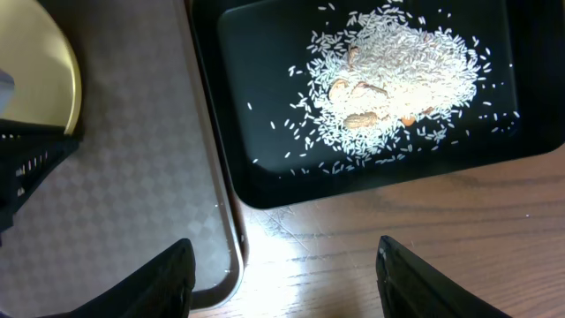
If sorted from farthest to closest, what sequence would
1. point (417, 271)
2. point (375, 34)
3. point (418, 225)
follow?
point (418, 225), point (375, 34), point (417, 271)

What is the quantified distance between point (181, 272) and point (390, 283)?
0.201 feet

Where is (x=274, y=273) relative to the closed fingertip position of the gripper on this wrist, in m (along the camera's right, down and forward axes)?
(-0.006, 0.083, 0.196)

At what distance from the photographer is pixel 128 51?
0.264 metres

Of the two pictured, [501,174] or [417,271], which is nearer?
[417,271]

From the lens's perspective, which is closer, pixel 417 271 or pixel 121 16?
pixel 417 271

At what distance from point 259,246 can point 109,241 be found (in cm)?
15.4

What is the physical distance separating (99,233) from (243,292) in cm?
15.9

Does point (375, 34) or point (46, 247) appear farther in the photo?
point (46, 247)

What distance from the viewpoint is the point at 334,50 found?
255 mm

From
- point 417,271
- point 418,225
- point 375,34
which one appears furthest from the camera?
point 418,225

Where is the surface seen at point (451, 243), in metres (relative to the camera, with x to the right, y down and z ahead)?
(0.168, 0.084, 0.278)

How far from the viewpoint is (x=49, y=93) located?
270 mm

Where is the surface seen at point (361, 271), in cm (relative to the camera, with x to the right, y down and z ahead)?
(8.2, 11.4, 28.6)

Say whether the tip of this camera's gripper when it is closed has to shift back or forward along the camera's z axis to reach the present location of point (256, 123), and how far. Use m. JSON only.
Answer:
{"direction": "forward", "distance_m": 0.173}

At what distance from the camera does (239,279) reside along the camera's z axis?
0.285m

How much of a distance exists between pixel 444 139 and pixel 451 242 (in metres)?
0.103

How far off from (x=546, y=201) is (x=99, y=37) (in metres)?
0.447

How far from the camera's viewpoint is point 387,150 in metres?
0.266

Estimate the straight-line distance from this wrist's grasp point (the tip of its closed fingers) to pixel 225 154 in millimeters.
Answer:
170

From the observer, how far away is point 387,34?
25.0 cm

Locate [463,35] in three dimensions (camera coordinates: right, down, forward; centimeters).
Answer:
(16.0, -10.6, 24.8)

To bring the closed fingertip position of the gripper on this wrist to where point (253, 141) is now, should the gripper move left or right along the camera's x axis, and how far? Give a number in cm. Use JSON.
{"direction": "left", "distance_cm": 2.4}

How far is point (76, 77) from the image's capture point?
262 mm

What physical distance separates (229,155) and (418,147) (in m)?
0.173

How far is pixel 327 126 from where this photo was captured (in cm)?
26.4

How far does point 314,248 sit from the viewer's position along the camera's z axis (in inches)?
11.21
